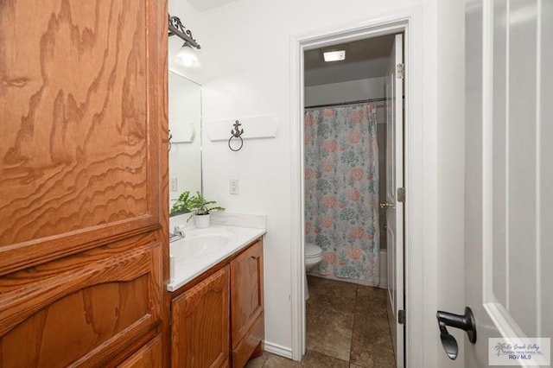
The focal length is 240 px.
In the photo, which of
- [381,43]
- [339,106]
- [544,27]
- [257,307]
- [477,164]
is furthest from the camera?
[339,106]

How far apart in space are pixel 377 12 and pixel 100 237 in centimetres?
169

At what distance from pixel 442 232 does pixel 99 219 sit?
1.50 metres

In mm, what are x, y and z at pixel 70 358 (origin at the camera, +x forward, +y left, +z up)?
(585, 510, -431)

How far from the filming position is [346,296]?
7.82 ft

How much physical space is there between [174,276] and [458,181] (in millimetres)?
1333

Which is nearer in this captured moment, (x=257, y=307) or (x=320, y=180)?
(x=257, y=307)

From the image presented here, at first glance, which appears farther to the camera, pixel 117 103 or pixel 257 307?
pixel 257 307

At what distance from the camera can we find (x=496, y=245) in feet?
1.40

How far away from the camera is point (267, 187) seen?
1.62m

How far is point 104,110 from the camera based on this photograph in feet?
2.13

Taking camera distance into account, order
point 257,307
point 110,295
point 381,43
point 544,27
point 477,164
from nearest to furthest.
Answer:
1. point 544,27
2. point 477,164
3. point 110,295
4. point 257,307
5. point 381,43

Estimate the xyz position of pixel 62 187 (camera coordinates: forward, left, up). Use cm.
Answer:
(56, 51, -1)

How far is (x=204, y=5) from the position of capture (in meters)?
1.73

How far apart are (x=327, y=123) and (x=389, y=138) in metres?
1.09

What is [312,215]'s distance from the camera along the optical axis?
2879 mm

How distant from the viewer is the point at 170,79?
1565 millimetres

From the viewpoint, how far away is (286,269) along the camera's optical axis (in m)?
1.59

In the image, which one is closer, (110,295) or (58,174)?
(58,174)

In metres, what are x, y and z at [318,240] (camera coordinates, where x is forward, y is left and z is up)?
(2.86, -0.51, -0.68)

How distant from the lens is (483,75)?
0.46 m

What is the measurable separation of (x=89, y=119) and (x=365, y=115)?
2596mm

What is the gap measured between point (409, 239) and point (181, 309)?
121 centimetres
